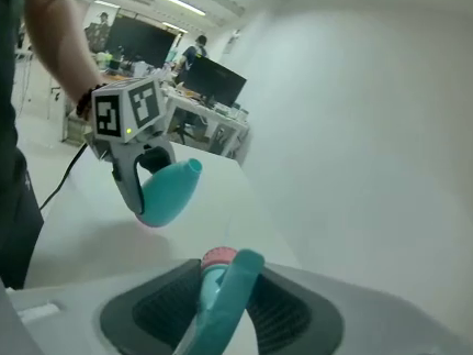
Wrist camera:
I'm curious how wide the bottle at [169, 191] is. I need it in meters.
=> It measures about 0.070 m.
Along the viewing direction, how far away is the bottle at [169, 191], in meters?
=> Estimated at 0.234 m.
